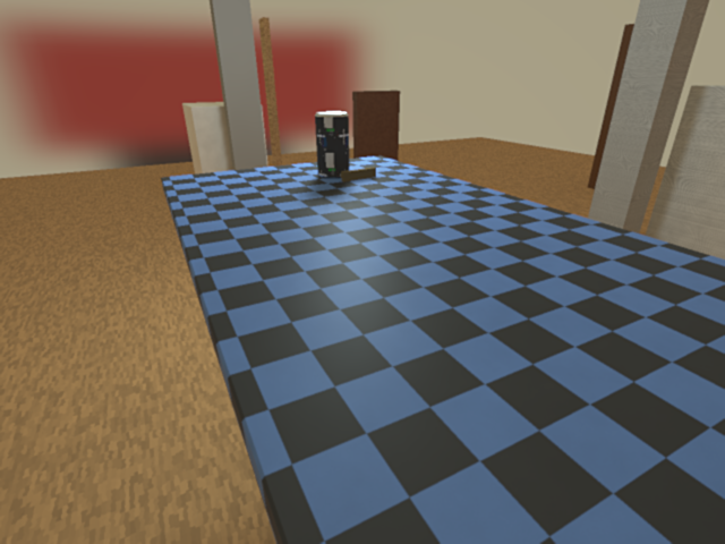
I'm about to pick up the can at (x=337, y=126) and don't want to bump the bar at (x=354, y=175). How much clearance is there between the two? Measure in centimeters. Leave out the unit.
2
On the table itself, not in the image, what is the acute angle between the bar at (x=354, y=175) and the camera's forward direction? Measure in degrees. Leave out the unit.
56
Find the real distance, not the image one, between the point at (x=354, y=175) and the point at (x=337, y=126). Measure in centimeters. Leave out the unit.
10
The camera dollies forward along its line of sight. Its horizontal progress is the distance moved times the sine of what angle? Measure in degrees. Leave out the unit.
65
